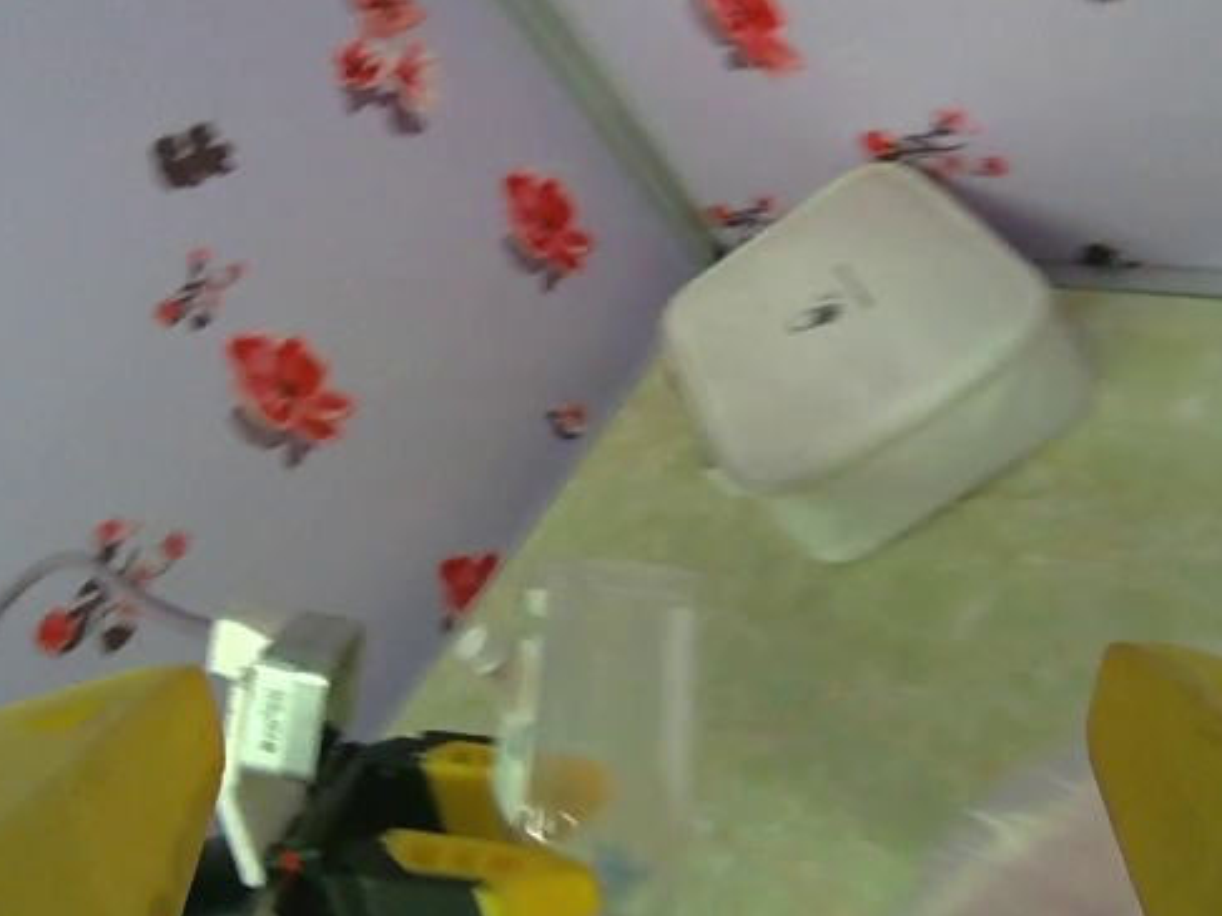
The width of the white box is 230 mm.
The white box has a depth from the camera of 617 mm.
